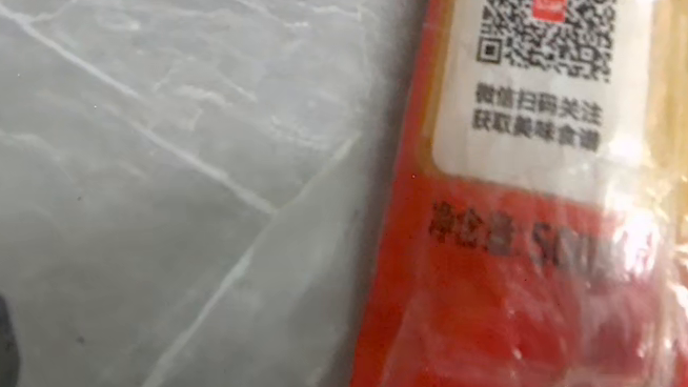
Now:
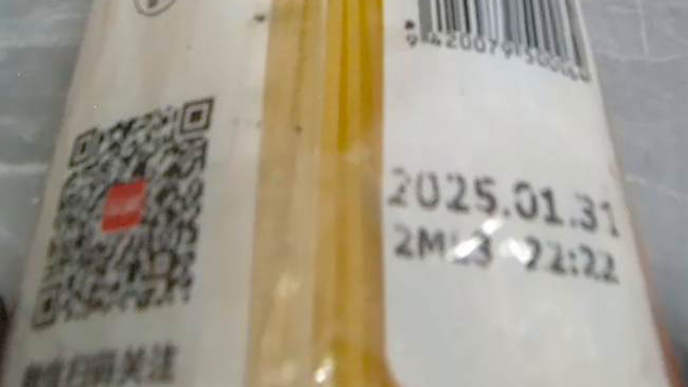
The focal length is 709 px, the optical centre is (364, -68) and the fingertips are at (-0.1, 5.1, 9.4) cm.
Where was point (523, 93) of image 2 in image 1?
out of view
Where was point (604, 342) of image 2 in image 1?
out of view
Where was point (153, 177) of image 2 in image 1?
out of view
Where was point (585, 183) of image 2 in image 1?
out of view
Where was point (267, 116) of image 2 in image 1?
out of view
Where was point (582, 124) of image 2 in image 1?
out of view
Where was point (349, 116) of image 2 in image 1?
out of view
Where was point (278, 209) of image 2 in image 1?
[663, 43]
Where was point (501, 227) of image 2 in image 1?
out of view
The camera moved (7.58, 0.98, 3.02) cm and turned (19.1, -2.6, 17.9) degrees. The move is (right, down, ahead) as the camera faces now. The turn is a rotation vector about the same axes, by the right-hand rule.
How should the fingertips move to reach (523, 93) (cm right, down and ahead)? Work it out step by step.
Match in image 1: out of view, so can't triangulate
Estimated depth ≈ 9.2 cm
Right of the camera = (x − centre x) × depth ÷ focal length = (523 − 364) × 9.2 ÷ 709 = 2.1 cm
Down from the camera = (y − centre y) × depth ÷ focal length = (93 − (-68)) × 9.2 ÷ 709 = 2.1 cm
Offset = (right, down, depth) − fingertips = (2.1, 2.1, 9.2) − (-0.1, 5.1, 9.4) = (2.2, -3.0, -0.2) cm
Between the fingers? no
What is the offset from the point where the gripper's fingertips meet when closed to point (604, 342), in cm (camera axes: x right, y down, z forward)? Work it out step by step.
Match in image 1: out of view, so can't triangulate
Estimated depth ≈ 7.7 cm
Right of the camera ≈ 2.6 cm
Down from the camera ≈ 4.2 cm
Offset = (right, down, depth) − fingertips = (2.6, 4.2, 7.7) − (-0.1, 5.1, 9.4) = (2.7, -0.9, -1.7) cm
Between the fingers? maybe
